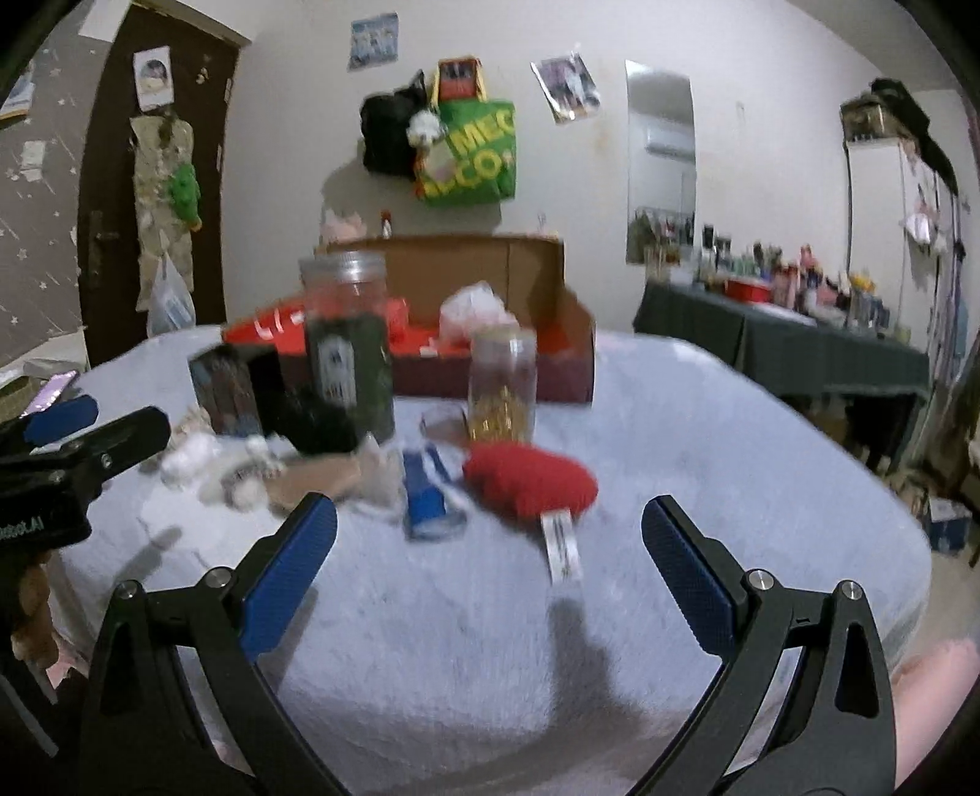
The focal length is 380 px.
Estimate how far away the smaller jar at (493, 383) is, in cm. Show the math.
Real size ≈ 4.1 cm
Endpoints: (469, 383), (536, 385)
Apparent size = √((536 - 469)² + (385 - 383)²) = 67 px
Depth = focal length · real size / apparent size = 380 · 4.1 / 67 = 23.3 cm
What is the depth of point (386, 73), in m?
1.063
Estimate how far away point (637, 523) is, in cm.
17.6
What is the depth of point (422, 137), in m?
0.975
